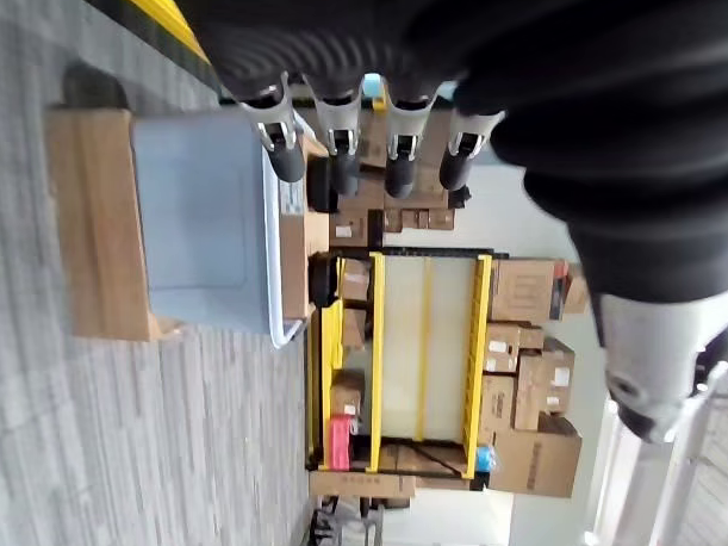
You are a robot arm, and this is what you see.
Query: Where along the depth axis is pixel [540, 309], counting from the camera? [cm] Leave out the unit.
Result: 234.0
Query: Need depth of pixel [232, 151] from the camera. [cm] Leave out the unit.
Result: 72.1
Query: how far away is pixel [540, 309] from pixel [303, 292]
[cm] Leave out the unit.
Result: 203.3
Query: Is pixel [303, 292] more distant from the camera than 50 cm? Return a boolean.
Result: true
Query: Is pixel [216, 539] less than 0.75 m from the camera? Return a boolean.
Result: false
